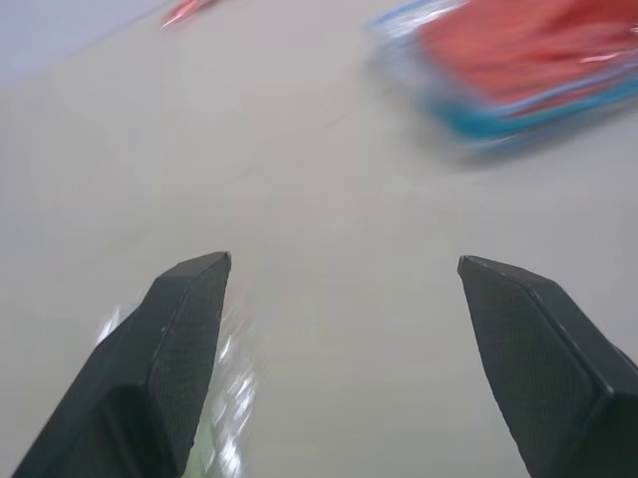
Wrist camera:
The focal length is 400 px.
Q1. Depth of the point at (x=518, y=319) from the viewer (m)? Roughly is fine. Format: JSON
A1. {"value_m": 0.07}

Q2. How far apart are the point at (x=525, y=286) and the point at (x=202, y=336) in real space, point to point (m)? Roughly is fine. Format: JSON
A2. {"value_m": 0.06}

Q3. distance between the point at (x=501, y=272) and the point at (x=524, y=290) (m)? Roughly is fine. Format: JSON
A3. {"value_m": 0.01}

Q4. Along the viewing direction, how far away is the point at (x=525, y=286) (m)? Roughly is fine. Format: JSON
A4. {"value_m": 0.07}

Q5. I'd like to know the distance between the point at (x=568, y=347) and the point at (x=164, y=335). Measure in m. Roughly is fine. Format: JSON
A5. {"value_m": 0.06}

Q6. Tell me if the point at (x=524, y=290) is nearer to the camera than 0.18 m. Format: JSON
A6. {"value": true}

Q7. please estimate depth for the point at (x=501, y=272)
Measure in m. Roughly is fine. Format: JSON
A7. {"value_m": 0.08}

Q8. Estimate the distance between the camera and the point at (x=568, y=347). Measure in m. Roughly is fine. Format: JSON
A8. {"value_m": 0.06}

